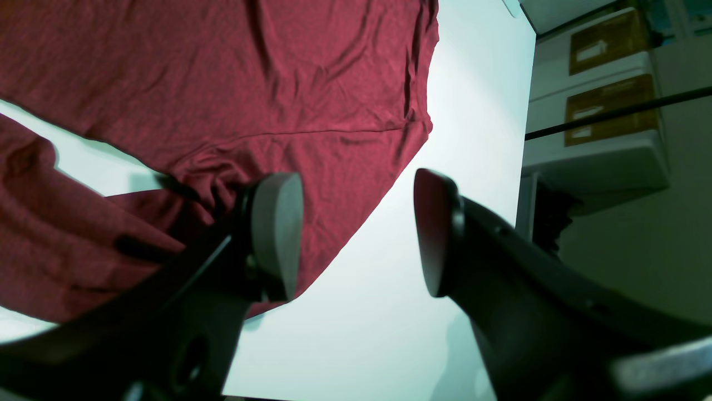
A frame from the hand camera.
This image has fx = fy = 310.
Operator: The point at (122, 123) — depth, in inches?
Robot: 8 in
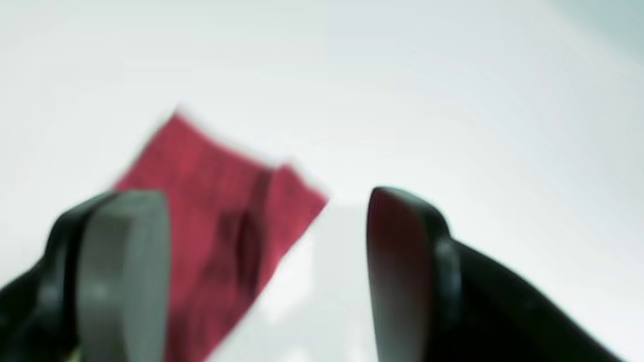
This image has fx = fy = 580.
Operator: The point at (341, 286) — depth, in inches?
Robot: 8 in
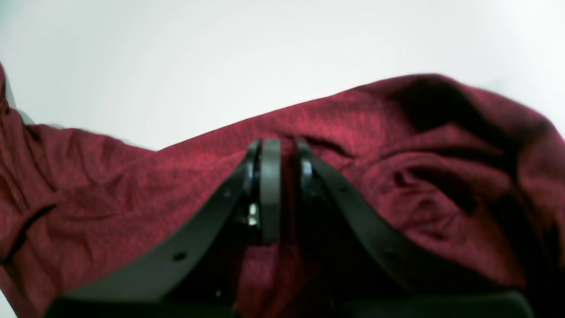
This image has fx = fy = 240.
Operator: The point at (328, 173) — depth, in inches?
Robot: 3 in
